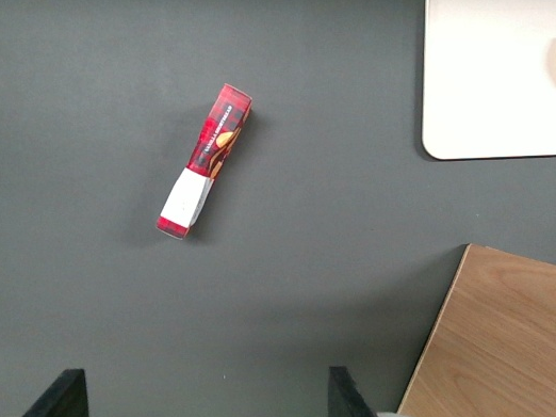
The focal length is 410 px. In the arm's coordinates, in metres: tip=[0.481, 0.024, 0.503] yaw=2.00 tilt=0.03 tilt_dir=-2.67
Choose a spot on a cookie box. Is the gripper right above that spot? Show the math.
Cookie box: at (206, 159)
Spot straight below the gripper: (226, 228)
Gap right in the picture ≈ -0.022 m
Gap up in the picture ≈ 0.103 m
Picture right, in the arm's axes = (cos(yaw), sin(yaw)) = (cos(2.00), sin(2.00)) = (-0.416, 0.909)
Picture up, in the arm's axes = (-sin(yaw), cos(yaw)) = (-0.909, -0.416)
Move = gap right · picture right + gap up · picture up = -0.022 · (-0.416, 0.909) + 0.103 · (-0.909, -0.416) = (-0.084, -0.063) m
Goal = tip + move = (0.481, 0.024) + (-0.084, -0.063) = (0.397, -0.039) m
Length of the move = √((-0.084)² + (-0.063)²) = 0.105 m
Lined up (within 0.02 m)? 0.105 ≥ 0.02, so no
